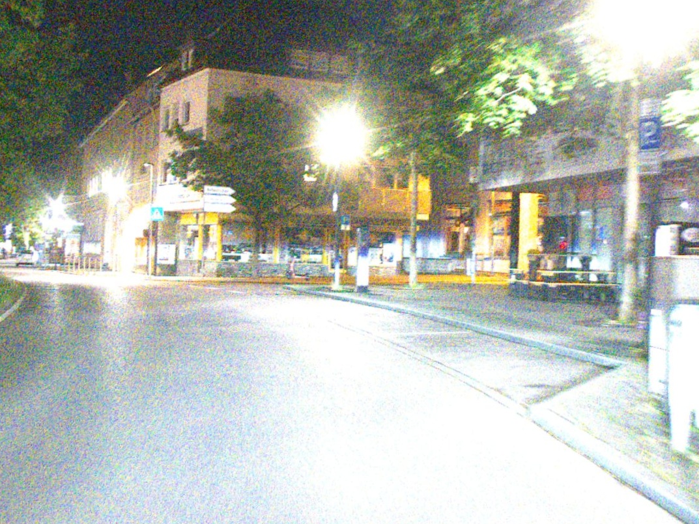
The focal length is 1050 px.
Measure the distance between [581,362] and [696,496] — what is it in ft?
24.1

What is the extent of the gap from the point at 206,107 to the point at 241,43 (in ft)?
13.5

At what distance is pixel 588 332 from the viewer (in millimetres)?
17030

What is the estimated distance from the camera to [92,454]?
25.3 ft

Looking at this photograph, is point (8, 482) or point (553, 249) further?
point (553, 249)

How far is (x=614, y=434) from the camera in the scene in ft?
26.4

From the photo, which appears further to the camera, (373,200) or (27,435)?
(373,200)

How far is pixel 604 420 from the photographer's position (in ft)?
28.2

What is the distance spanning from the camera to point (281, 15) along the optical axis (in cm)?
5599

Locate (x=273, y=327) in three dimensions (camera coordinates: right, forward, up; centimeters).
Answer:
(-139, 1931, -114)

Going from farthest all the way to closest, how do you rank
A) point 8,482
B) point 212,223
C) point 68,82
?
point 212,223 → point 68,82 → point 8,482

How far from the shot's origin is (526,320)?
64.0 ft

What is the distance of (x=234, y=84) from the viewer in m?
51.4

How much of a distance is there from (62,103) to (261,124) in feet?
61.0

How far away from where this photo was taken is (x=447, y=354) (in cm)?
1454

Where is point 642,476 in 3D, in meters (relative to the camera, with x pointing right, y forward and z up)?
(1.87, 6.68, -1.30)

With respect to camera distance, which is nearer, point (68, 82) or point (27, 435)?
point (27, 435)

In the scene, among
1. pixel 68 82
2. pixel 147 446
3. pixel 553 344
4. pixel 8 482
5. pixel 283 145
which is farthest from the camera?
pixel 283 145

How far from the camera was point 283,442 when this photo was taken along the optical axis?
8227mm

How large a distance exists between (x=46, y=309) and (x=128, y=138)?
49.6 m

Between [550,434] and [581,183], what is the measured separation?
60.2 feet

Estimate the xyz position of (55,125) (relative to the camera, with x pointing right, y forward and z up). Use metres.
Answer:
(-7.70, 27.81, 3.42)

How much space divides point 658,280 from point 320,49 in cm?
4516
